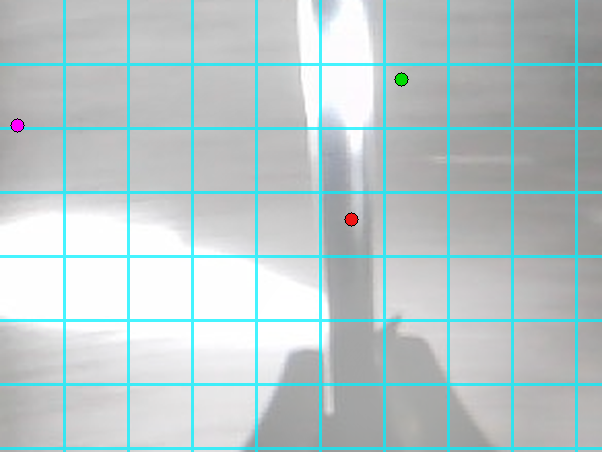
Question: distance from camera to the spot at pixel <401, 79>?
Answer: The depth is 7 in.

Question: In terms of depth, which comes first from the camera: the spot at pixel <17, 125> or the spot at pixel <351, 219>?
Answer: The spot at pixel <351, 219> is nearer.

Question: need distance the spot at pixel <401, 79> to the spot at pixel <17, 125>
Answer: Approximately 3 in.

